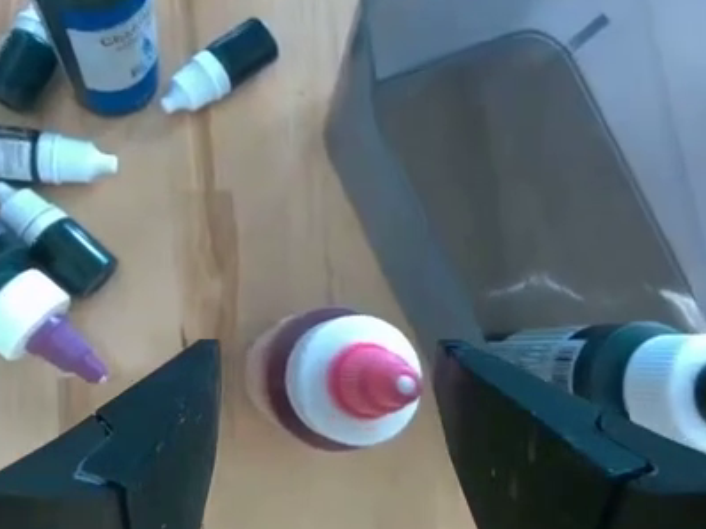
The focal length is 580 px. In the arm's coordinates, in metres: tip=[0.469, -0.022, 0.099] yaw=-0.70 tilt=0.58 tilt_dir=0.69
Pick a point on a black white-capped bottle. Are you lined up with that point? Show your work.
Black white-capped bottle: at (660, 382)
Spot straight below the gripper: (283, 385)
Gap right in the image: about 0.073 m
Gap up in the image: about -0.001 m
Image right, in the arm's axes = (cos(yaw), sin(yaw)) = (cos(-0.70), sin(-0.70)) = (0.765, -0.644)
Image up, in the arm's axes = (-sin(yaw), cos(yaw)) = (0.644, 0.765)
Move = gap right * image right + gap up * image up = 0.073 * (0.765, -0.644) + (-0.001) * (0.644, 0.765) = (0.055, -0.048) m
New position = tip + move = (0.469, -0.022) + (0.055, -0.048) = (0.524, -0.070) m
Distance to move = sqrt(0.055^2 + (-0.048)^2) = 0.073 m
Lined up (within 0.02 m)? 0.073 >= 0.02, so no
